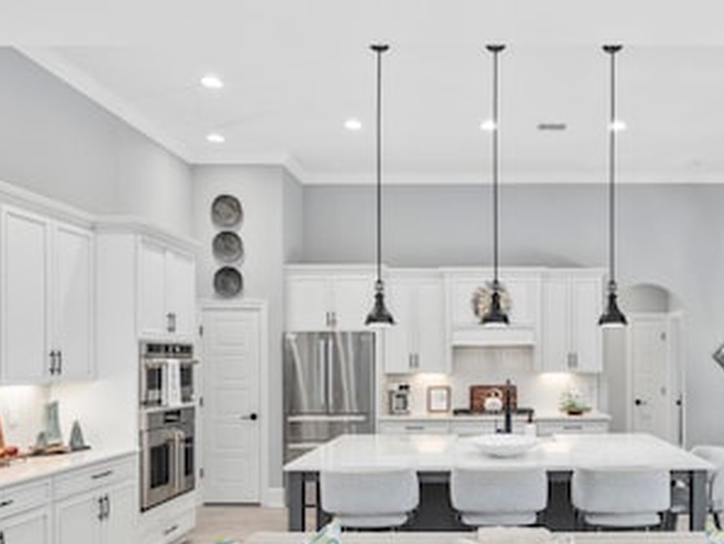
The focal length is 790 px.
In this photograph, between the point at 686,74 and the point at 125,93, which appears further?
the point at 125,93

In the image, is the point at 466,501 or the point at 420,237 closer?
the point at 466,501

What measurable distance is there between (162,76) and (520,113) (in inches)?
102

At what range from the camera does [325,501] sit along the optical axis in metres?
4.15

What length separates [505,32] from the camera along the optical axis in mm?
3527

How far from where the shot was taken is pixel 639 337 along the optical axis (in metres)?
8.57

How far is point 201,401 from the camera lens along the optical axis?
25.3 feet

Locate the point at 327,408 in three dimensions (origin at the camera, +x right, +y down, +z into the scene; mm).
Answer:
(-297, 1304, 7536)

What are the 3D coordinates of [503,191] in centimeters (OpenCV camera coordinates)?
(149, -82, 819)

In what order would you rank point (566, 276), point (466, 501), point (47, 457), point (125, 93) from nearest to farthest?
point (466, 501), point (47, 457), point (125, 93), point (566, 276)

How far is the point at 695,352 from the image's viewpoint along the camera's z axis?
7720 mm

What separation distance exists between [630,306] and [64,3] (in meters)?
6.75

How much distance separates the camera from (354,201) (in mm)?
8461

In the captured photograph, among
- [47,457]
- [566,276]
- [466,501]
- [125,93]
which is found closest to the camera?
[466,501]

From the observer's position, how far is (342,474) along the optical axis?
13.5 ft

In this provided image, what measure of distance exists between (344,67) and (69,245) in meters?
2.06

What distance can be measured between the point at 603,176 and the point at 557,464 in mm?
4566

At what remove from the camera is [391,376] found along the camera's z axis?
7956 mm

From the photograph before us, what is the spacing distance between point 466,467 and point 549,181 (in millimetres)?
4759

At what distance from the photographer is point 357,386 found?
7564 mm

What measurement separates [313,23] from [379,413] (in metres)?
4.65

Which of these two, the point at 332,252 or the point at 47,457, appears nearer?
the point at 47,457

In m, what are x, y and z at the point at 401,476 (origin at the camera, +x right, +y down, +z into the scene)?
(0.21, 1.08, 4.08)
